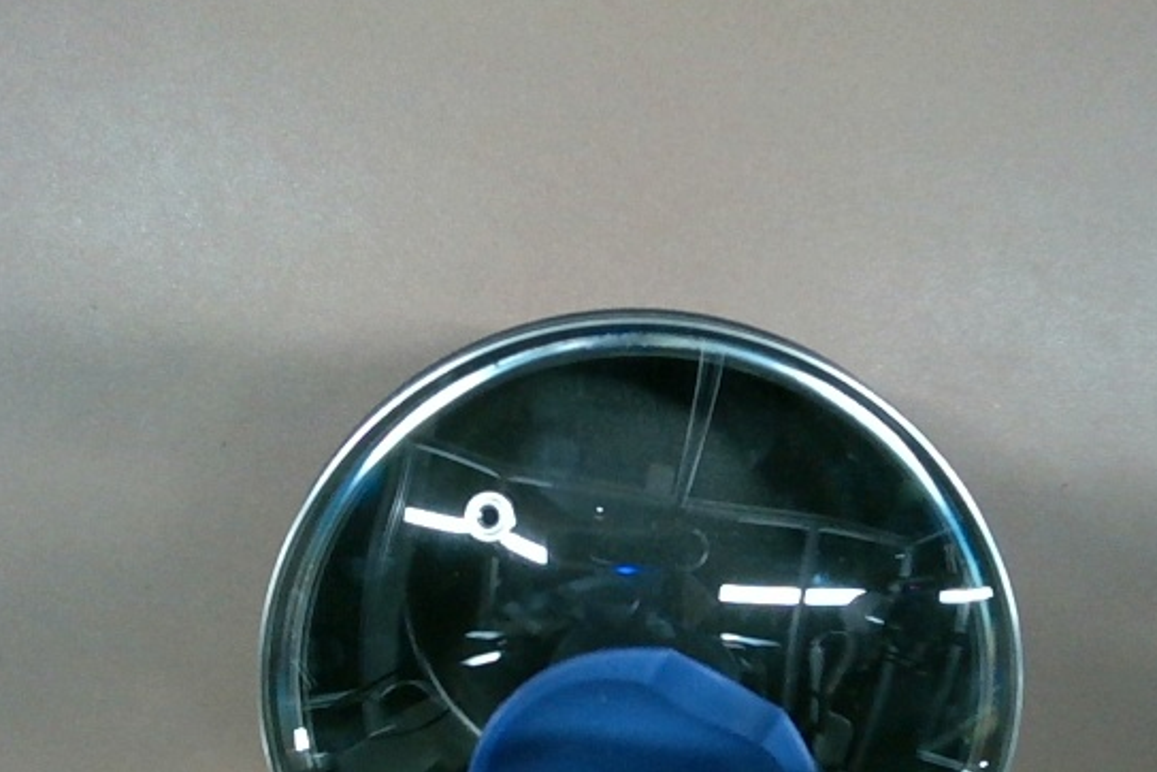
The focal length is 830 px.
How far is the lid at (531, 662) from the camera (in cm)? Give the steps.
Real span: about 17.1 cm
Endpoints: (265, 662), (1019, 662)
Apparent span = 1019 - 265 = 754 px
Depth = focal length * real span / apparent span = 830 * 17.1 / 754 = 18.8 cm
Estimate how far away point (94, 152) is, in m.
0.248
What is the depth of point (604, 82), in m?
0.243
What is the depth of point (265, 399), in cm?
26.0
